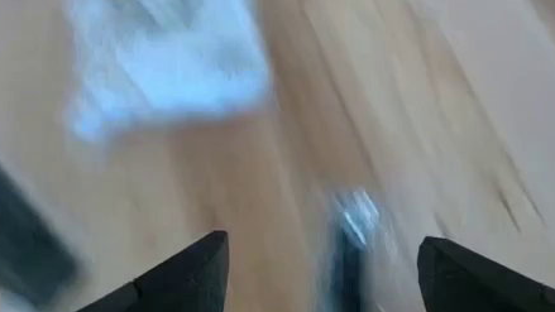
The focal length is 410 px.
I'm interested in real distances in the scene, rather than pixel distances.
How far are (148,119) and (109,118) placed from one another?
0.71 inches

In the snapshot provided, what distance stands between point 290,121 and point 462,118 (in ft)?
0.24

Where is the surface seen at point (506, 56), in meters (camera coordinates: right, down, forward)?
(0.101, -0.044, 0.181)

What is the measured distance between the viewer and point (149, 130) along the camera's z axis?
18.1 cm

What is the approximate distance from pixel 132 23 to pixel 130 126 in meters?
0.06

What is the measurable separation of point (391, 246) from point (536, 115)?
0.276ft

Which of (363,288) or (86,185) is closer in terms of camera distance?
(363,288)

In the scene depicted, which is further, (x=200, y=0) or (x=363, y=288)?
(x=200, y=0)

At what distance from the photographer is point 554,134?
0.541 ft

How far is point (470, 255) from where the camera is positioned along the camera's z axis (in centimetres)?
8.5

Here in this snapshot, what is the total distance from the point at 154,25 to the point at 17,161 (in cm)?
8.7

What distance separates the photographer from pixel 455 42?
0.19m

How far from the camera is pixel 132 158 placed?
176 millimetres

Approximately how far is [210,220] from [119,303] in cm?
9.9

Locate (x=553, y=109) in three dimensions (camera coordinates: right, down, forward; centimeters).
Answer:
(11.5, -2.0, 16.9)

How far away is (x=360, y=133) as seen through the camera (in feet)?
0.56

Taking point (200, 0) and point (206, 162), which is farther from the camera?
point (200, 0)

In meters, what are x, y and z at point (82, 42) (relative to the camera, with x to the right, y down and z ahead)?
(-0.093, -0.054, 0.201)

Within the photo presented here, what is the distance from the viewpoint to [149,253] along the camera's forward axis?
0.525 ft

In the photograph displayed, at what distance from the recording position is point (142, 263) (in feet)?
0.52

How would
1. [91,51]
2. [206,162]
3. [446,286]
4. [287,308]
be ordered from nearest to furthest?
1. [446,286]
2. [287,308]
3. [206,162]
4. [91,51]

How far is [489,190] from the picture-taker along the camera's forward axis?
0.520ft

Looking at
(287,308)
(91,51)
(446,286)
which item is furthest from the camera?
(91,51)
